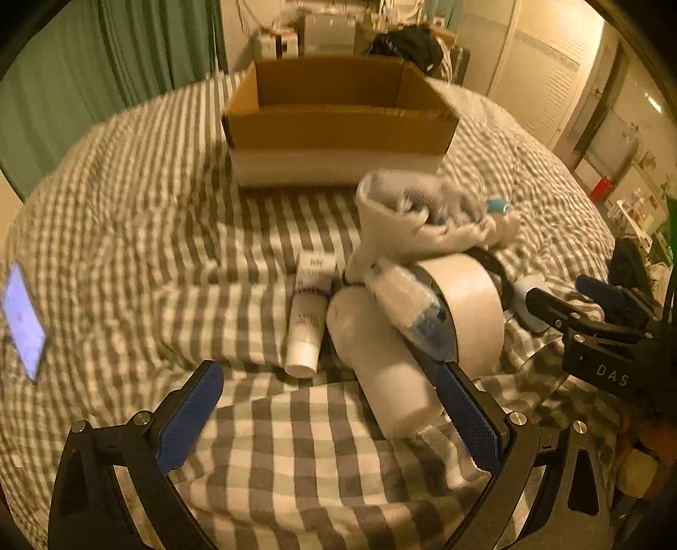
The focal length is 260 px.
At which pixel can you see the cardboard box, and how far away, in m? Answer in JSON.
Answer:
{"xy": [339, 127], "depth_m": 0.190}

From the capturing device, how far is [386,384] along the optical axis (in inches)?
4.54

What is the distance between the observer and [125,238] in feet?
0.763

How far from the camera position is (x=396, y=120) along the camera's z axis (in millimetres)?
184

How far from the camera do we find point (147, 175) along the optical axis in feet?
0.923

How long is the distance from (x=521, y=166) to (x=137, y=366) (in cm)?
65.2

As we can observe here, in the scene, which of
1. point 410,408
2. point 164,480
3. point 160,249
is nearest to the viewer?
point 164,480

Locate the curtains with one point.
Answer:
(85, 85)

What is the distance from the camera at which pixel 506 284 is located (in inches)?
6.33

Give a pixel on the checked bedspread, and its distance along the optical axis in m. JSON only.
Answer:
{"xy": [296, 444], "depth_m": 0.101}

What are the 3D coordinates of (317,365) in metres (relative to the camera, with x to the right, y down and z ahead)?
(-0.007, 0.046, 0.153)

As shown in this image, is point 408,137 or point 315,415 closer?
point 315,415

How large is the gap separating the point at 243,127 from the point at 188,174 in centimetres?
16.2

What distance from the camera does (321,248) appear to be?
0.233 m

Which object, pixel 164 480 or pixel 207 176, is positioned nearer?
pixel 164 480

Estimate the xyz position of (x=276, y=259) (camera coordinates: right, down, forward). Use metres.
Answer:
(-0.046, -0.026, 0.226)

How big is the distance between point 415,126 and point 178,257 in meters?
0.257

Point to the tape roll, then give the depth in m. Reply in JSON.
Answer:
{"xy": [470, 305], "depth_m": 0.109}

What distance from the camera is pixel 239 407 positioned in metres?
0.117

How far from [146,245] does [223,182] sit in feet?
0.393

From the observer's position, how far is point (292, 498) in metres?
0.076

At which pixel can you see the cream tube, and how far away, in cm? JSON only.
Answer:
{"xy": [307, 313], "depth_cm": 17.2}
